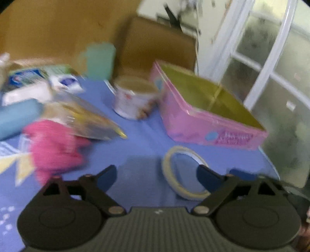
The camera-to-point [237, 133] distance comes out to 26 cm.
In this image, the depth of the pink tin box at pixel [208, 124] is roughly 23 cm.
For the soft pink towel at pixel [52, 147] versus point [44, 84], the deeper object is point [44, 84].
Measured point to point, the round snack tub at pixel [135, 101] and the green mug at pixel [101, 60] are 19 cm apart.
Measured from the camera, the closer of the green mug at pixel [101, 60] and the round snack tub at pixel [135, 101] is the round snack tub.
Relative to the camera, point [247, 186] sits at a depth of 7 cm.
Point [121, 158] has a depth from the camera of 19 cm.
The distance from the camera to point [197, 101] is 44 cm.
